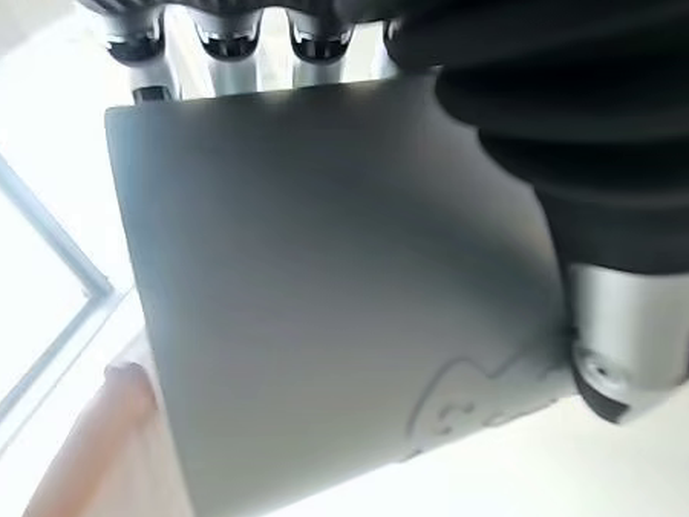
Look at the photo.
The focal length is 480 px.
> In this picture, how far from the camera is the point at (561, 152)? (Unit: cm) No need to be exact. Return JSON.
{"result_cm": 6}
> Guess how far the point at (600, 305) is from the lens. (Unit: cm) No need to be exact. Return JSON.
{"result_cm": 8}
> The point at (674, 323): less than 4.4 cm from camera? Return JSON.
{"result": false}
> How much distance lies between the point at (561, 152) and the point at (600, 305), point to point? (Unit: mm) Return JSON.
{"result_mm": 29}
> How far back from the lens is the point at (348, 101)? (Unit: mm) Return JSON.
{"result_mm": 93}
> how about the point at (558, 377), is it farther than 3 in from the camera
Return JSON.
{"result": true}
